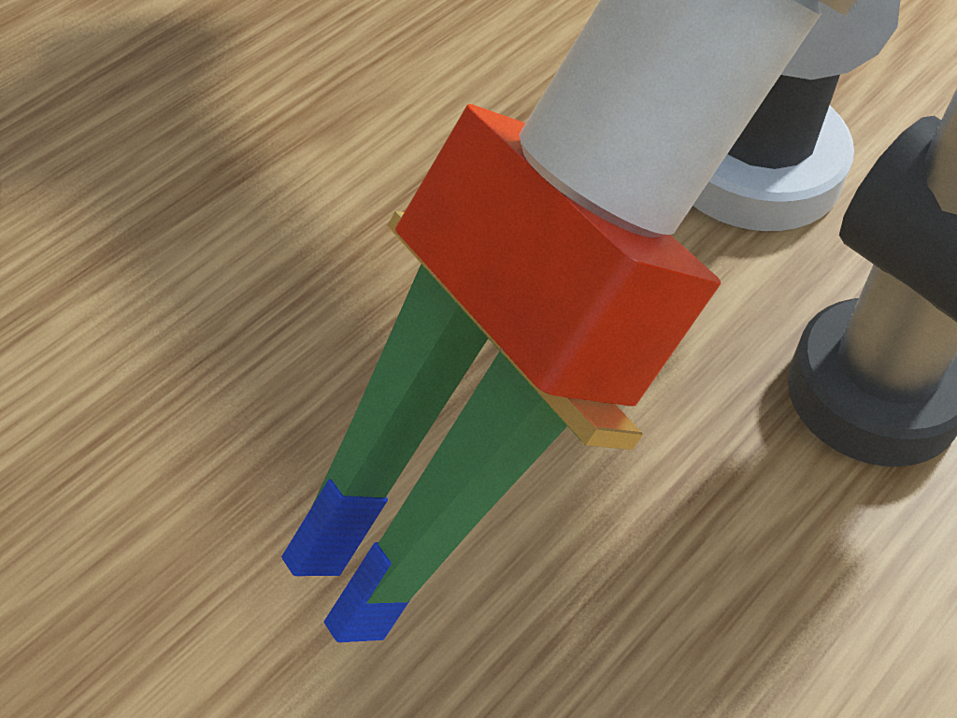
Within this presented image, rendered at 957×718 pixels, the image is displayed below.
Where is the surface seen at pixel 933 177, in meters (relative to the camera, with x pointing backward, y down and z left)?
(-0.667, -0.088, -0.220)

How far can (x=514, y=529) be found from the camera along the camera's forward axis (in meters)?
0.743

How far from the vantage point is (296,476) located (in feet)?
2.474

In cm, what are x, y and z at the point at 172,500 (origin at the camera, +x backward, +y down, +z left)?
(-73.9, 7.6, 16.4)

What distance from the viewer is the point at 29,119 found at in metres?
0.914

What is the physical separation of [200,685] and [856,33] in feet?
1.639

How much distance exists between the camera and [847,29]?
2.541ft

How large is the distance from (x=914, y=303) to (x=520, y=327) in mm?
420

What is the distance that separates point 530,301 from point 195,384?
0.474 m

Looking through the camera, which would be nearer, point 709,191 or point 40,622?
point 40,622

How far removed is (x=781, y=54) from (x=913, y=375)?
45.5cm

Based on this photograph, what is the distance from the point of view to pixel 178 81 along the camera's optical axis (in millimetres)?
947

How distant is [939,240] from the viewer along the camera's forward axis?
2.193ft

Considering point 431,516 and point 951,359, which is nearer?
point 431,516

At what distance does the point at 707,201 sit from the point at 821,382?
16.7 centimetres

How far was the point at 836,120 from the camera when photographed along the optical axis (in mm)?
916

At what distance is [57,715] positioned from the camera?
66.1 centimetres

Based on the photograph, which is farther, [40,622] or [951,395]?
[951,395]

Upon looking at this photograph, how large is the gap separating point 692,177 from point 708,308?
51.4 cm

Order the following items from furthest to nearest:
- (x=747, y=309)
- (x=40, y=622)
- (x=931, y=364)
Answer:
(x=747, y=309)
(x=931, y=364)
(x=40, y=622)

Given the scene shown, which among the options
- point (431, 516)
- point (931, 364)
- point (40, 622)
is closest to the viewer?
point (431, 516)

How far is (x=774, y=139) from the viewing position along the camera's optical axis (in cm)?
86.3

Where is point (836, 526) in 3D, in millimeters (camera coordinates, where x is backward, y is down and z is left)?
(-758, 92, -197)
